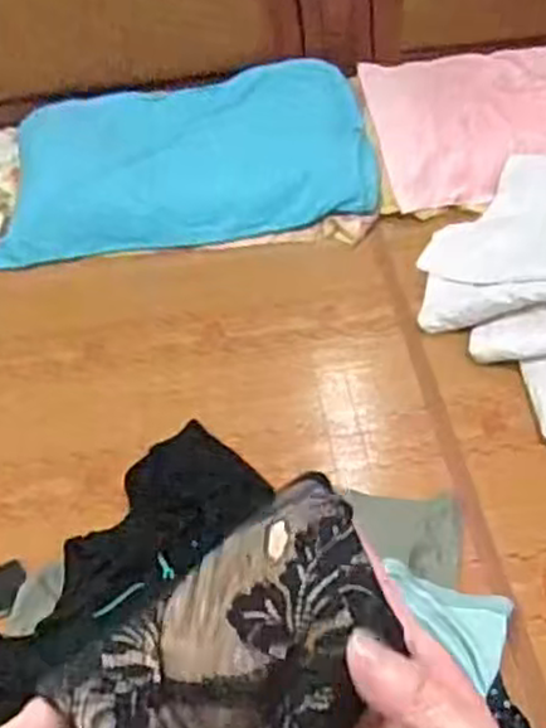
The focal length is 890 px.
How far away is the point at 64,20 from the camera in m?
1.983

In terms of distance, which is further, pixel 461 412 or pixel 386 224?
pixel 386 224

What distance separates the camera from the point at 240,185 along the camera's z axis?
171.6 cm

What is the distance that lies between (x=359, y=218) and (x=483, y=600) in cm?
82.0

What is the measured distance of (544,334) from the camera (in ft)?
4.452

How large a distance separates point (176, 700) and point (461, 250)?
1315 mm

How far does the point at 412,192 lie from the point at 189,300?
17.91 inches

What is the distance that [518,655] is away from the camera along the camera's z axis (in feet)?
3.336

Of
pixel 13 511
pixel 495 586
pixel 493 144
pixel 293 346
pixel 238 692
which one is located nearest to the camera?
pixel 238 692

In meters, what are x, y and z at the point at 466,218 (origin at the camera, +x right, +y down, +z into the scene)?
(0.357, -0.260, 1.668)

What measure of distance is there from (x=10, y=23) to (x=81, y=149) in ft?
1.329

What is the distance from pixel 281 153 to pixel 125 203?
303 millimetres

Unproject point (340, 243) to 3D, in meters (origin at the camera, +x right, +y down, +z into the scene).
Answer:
(0.123, -0.209, 1.638)

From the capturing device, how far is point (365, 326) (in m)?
1.491

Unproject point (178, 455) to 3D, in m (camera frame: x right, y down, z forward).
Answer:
(-0.140, 0.139, 1.324)

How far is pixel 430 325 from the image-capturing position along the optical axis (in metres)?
1.456

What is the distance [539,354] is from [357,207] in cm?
49.6

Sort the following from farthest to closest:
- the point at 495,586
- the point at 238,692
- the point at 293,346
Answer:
the point at 293,346
the point at 495,586
the point at 238,692

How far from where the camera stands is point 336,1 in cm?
187.5

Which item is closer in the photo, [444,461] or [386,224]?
[444,461]

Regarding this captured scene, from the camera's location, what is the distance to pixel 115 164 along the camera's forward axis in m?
1.713

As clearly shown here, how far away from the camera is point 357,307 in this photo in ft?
4.988

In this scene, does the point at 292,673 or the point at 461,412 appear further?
the point at 461,412
